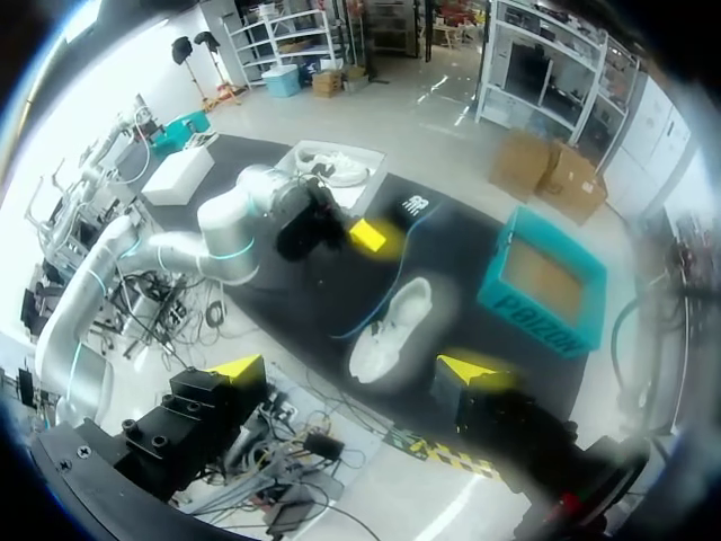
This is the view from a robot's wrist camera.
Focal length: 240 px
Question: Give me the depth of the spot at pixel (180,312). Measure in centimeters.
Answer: 153.5 centimeters or so.

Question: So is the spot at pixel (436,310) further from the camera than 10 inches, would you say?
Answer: yes

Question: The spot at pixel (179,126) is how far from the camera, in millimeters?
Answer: It's roughly 1176 millimeters from the lens.

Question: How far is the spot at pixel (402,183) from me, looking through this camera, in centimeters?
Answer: 81.6 centimeters or so.

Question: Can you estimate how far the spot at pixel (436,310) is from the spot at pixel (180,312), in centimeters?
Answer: They're about 187.1 centimeters apart.

